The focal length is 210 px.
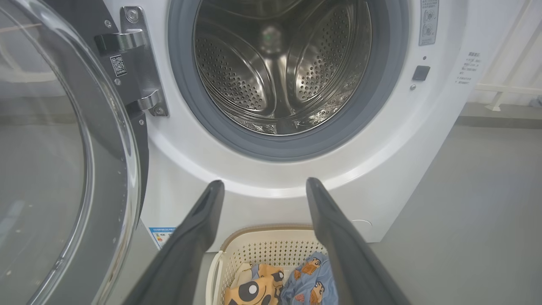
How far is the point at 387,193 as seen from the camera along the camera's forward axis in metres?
0.43

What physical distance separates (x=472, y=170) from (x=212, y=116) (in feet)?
3.58

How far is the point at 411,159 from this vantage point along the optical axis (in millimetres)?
381

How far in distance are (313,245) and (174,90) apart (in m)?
0.42

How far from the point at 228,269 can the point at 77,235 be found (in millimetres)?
306

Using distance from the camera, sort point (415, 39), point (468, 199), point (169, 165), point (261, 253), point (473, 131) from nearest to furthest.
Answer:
point (415, 39), point (169, 165), point (261, 253), point (468, 199), point (473, 131)

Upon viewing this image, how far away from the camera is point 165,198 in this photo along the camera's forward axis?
0.40 meters

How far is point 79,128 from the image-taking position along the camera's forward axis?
0.18 metres

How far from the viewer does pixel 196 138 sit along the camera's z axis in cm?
34.4

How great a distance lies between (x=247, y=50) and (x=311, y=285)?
1.904 feet

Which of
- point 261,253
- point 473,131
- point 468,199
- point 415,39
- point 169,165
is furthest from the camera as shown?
point 473,131

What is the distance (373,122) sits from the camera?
1.156 ft

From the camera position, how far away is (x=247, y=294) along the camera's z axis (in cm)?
38.3

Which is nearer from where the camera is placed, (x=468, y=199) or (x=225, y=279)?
(x=225, y=279)

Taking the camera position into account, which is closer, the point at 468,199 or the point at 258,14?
the point at 258,14

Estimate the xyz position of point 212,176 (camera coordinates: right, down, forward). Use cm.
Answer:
(-10.1, 5.6, 38.9)

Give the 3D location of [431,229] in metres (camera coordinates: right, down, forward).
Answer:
(0.487, 0.249, 0.609)

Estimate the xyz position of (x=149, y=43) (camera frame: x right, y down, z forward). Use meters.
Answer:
(-0.144, -0.124, 0.254)

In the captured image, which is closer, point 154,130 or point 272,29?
point 154,130

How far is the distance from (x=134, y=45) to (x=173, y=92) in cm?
7.2

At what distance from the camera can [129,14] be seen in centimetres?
23.5

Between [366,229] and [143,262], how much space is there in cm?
54.7

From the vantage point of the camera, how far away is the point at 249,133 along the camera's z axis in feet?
1.26
